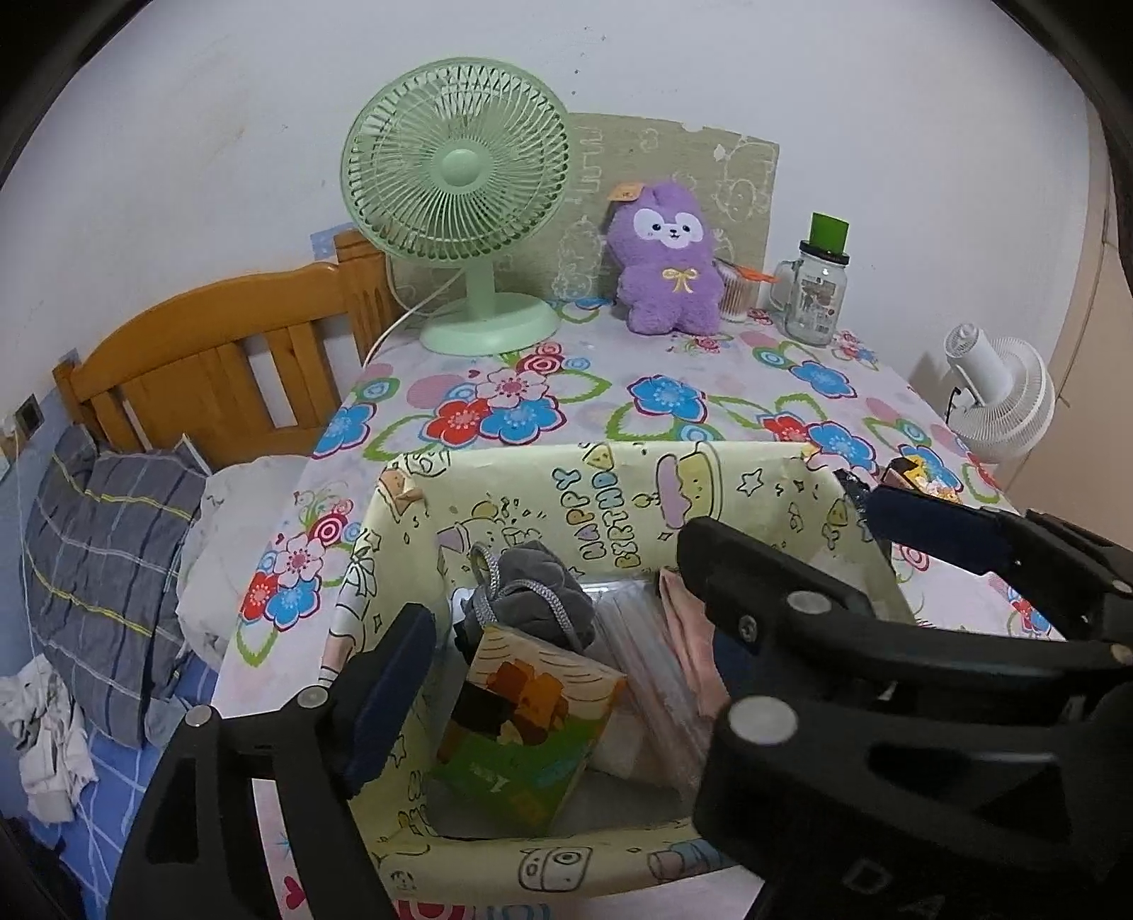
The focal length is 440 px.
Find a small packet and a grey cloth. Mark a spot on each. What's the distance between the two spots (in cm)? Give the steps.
Small packet: at (532, 704), depth ≈ 14.1 cm
Grey cloth: at (529, 589), depth ≈ 17.6 cm
Offset across the image ≈ 3.5 cm
Depth offset = 17.6 - 14.1 = 3.5 cm
Distance = √(offset across the image² + depth offset²) = √(3.5² + 3.5²) = 4.9 cm
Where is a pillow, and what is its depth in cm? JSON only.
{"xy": [246, 499], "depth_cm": 41.8}
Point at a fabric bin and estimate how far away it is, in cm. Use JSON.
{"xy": [611, 509], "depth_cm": 19.2}
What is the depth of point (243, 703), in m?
0.173
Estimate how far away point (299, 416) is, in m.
0.650
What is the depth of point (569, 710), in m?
0.138
